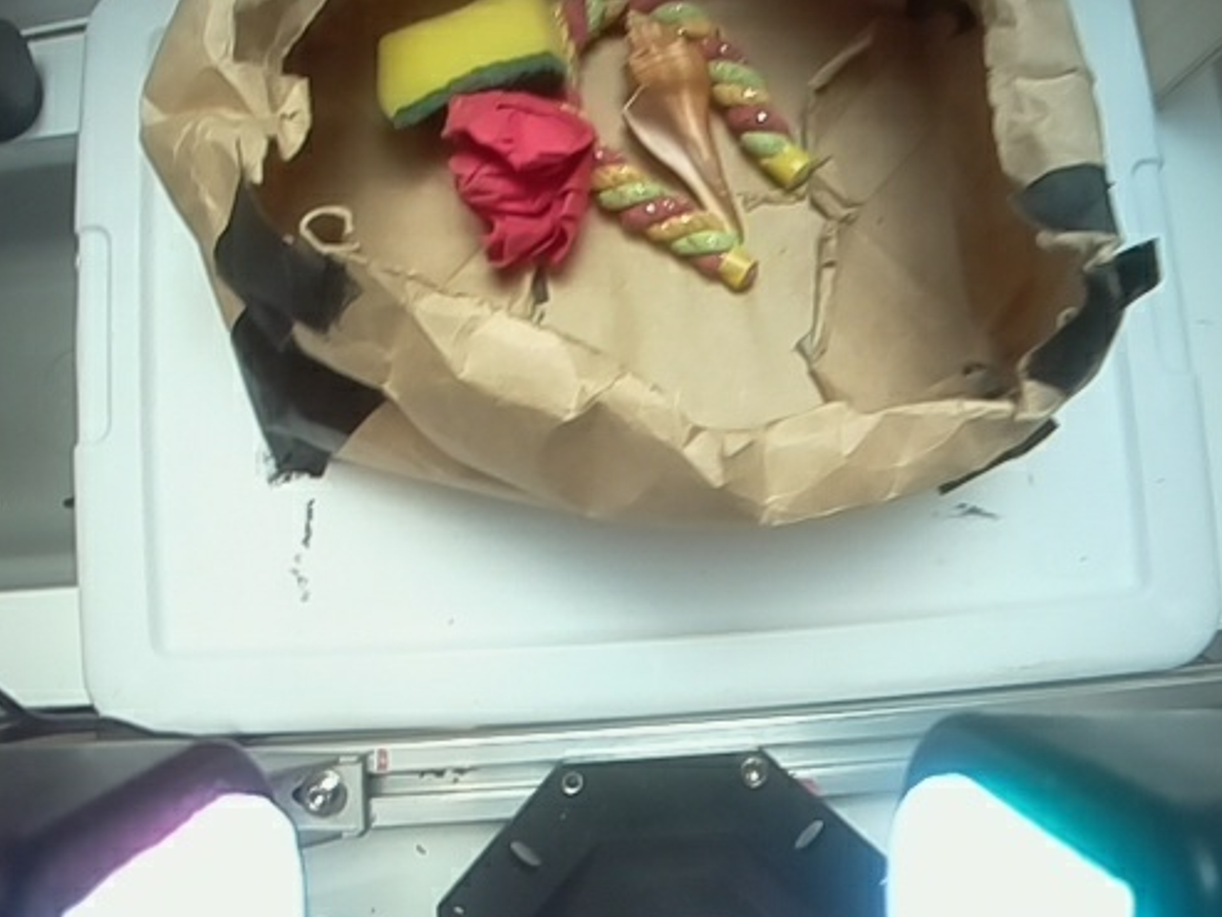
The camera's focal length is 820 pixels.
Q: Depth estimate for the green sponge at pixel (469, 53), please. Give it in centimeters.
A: about 26.0cm
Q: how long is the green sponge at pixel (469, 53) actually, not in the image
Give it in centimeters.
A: about 6.5cm
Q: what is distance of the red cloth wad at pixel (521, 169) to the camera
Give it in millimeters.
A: about 250mm
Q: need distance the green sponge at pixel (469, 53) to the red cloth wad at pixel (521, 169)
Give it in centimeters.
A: about 4.7cm
